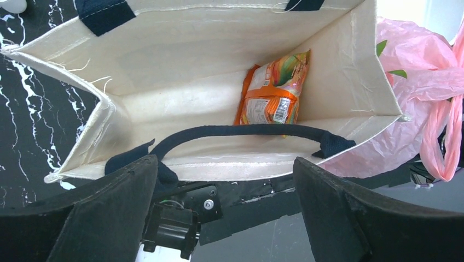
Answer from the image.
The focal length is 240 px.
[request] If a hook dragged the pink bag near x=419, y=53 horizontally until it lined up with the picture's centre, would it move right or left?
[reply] left
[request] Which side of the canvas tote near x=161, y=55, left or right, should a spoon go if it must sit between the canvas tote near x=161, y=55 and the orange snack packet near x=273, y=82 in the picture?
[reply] right
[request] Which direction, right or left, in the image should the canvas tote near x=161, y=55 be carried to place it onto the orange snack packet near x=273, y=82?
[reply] right
